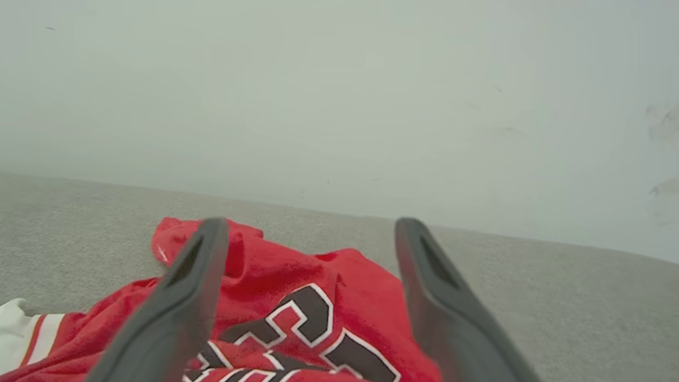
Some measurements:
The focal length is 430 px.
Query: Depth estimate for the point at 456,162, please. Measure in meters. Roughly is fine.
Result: 0.59
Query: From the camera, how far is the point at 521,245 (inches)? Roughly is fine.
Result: 17
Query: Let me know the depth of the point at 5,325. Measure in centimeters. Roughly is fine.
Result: 25
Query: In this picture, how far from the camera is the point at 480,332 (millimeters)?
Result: 75
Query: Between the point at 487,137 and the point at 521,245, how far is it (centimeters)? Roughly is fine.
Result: 18
